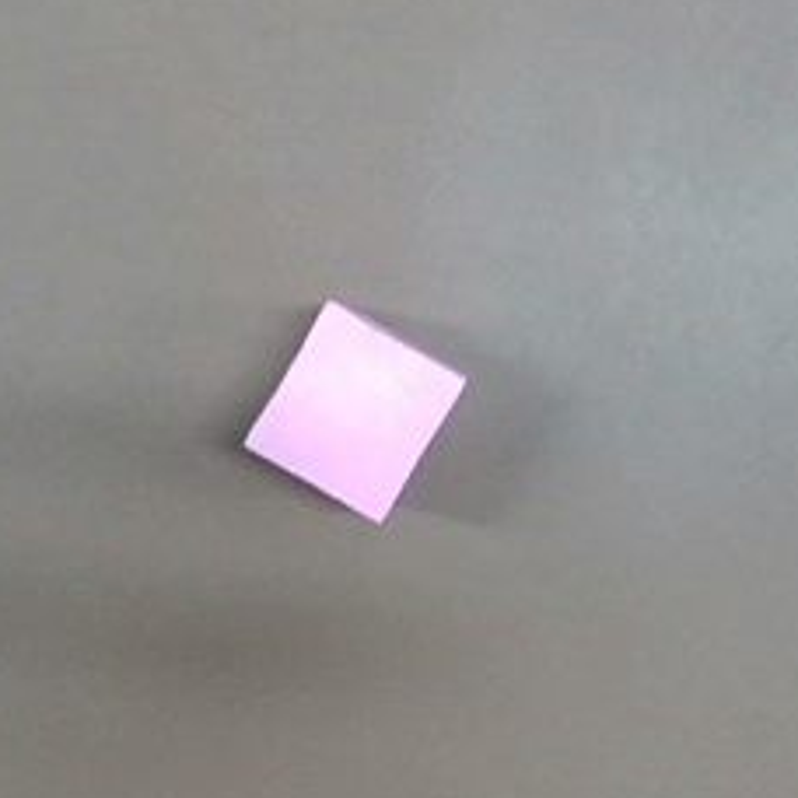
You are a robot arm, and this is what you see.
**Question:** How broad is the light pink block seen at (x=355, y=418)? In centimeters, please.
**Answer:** Best guess: 5.6 centimeters.

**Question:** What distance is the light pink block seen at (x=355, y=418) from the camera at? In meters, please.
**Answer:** I'd estimate 0.499 meters.

